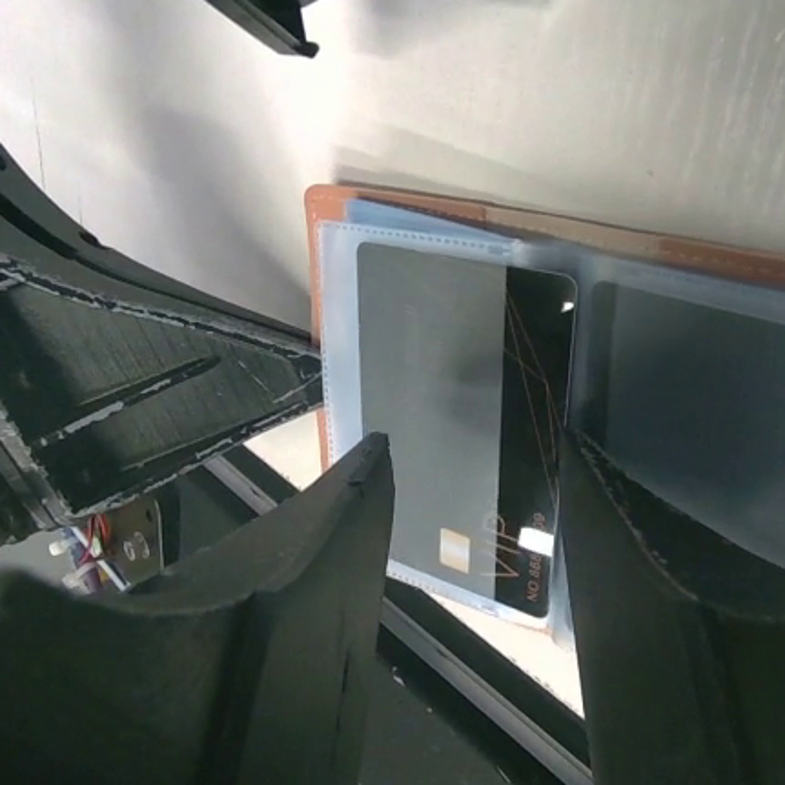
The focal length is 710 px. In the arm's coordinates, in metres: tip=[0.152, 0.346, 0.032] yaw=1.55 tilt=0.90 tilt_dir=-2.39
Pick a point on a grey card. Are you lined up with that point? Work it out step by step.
Grey card: at (427, 372)
Where the gripper would land if lowered vertically: (505, 434)
Offset right in the image ≈ -0.025 m
Offset up in the image ≈ 0.008 m
Image right, in the arm's axes = (cos(yaw), sin(yaw)) = (cos(1.55), sin(1.55)) = (0.021, 1.000)
Image up, in the arm's axes = (-sin(yaw), cos(yaw)) = (-1.000, 0.021)
Move = offset right * image right + offset up * image up = -0.025 * (0.021, 1.000) + 0.008 * (-1.000, 0.021) = (-0.009, -0.025) m
Goal = tip + move = (0.152, 0.346) + (-0.009, -0.025) = (0.143, 0.321) m
Distance to move = sqrt((-0.009)^2 + (-0.025)^2) = 0.027 m
Lined up (within 0.02 m)? 0.027 >= 0.02, so no
